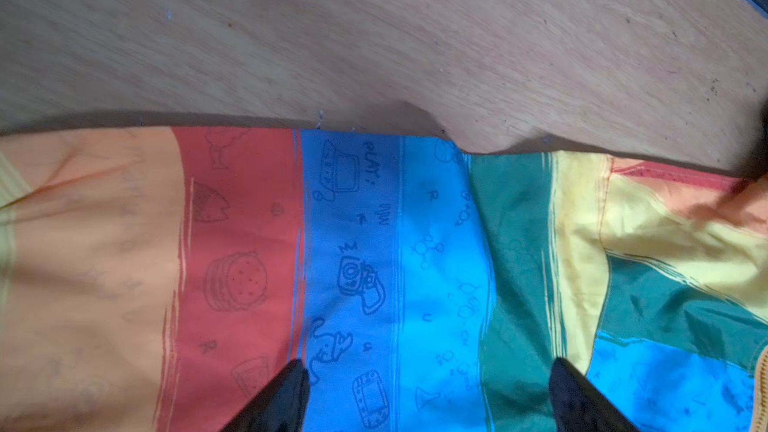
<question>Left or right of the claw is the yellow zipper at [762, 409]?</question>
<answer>right</answer>
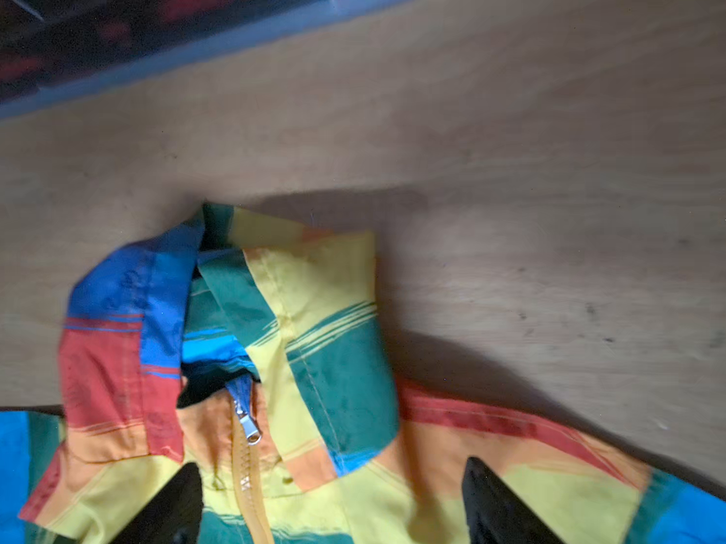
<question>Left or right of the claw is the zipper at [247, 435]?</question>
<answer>left</answer>
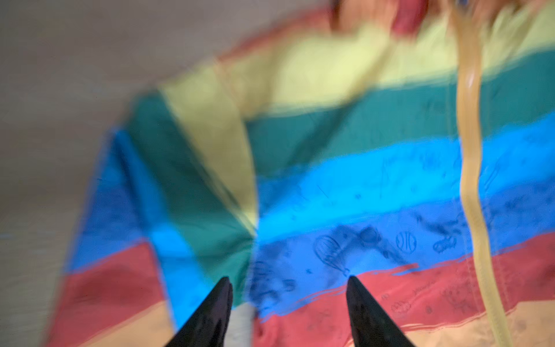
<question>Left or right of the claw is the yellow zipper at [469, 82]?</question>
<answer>right</answer>
